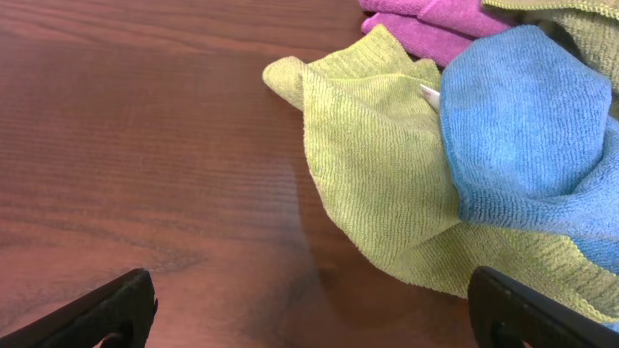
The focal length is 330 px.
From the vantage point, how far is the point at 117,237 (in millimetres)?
193

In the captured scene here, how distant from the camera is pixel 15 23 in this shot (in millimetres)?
285

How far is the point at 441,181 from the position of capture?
0.17m

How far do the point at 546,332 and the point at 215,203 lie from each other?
18.0 centimetres

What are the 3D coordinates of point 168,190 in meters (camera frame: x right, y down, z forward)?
(-0.092, 0.011, 0.211)

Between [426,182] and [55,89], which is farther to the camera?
[55,89]

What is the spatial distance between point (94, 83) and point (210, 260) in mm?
180

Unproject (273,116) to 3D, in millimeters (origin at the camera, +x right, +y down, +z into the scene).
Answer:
(-28, -44, 250)

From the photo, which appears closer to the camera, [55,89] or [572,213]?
[572,213]

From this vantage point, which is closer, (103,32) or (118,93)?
(118,93)

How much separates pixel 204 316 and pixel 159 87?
0.18 meters

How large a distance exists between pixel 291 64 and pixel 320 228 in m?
0.12

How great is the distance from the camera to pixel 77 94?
247mm

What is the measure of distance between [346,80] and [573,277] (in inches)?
7.51

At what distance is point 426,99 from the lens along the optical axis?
241mm

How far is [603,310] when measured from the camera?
6.12 inches

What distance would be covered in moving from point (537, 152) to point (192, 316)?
21.0cm

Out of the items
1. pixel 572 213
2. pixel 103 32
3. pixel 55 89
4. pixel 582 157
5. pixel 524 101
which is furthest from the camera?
pixel 103 32

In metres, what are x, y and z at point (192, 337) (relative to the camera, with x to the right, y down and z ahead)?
(-0.061, 0.086, 0.168)

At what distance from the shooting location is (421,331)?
0.18 metres

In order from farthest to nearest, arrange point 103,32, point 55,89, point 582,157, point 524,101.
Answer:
point 103,32 → point 55,89 → point 524,101 → point 582,157

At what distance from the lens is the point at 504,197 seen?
0.15 metres

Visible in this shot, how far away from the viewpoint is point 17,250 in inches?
7.26
